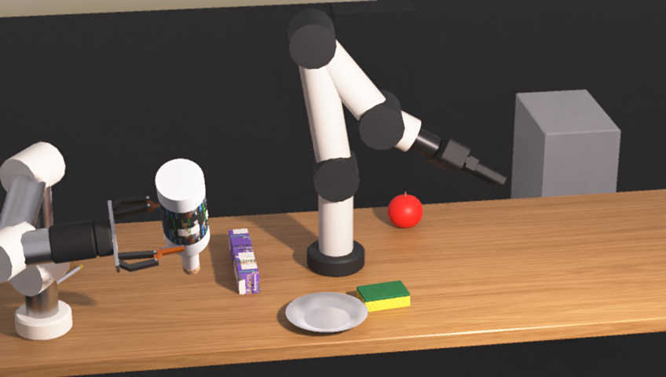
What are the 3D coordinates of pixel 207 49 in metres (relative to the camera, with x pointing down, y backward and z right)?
(-0.634, -6.912, -0.569)

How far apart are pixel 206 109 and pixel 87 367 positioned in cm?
361.7

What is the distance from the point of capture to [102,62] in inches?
265.77

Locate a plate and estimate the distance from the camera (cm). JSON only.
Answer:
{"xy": [327, 312], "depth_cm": 280.4}

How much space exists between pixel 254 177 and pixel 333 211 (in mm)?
2700

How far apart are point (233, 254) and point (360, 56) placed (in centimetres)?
206.1

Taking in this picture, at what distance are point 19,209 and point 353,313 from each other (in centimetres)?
64.7

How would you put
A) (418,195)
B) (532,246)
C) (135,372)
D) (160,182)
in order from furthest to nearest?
(418,195) → (135,372) → (532,246) → (160,182)

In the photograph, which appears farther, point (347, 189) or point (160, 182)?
point (347, 189)

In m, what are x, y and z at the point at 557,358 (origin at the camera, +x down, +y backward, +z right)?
(0.492, -4.400, 0.649)

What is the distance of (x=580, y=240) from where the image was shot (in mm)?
3082

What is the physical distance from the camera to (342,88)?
281.0 cm

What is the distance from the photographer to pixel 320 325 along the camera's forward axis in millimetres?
2758

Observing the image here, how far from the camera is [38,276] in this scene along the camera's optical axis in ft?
8.73

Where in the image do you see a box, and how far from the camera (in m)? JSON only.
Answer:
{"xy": [243, 261], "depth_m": 2.907}

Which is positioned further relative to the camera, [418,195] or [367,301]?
[418,195]

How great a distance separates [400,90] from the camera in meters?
4.98

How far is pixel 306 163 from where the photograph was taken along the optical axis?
18.720 ft

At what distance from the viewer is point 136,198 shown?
2.55 metres
